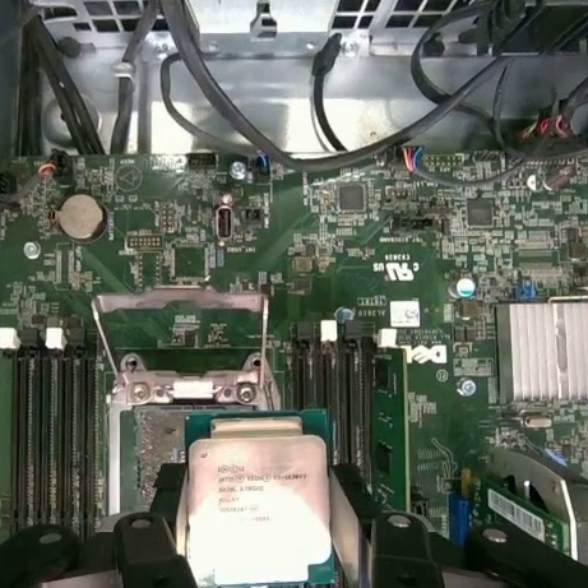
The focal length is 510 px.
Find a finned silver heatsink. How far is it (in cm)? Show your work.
Location: (556, 351)
Edges: (554, 302), (557, 399)
Span in pixels = sqrt((557 - 554)^2 + (399 - 302)^2) = 97 px
True span: about 4.1 cm
Distance = focal length * true span / span in pixels = 510 * 4.1 / 97 = 21.6 cm
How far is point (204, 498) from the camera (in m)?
0.154
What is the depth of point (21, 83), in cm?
25.0
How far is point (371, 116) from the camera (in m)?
0.246
